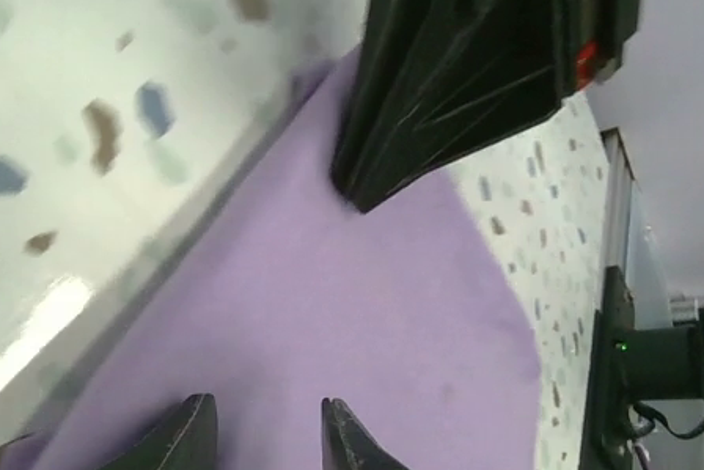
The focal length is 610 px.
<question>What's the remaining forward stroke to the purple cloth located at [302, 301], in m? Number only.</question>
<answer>0.058</answer>
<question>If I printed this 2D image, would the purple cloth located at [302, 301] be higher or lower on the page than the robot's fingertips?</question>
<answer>Higher.</answer>
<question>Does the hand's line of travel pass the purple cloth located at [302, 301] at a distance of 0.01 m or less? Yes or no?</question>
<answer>No.</answer>
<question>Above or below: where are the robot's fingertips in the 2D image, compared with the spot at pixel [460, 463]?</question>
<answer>Above.</answer>
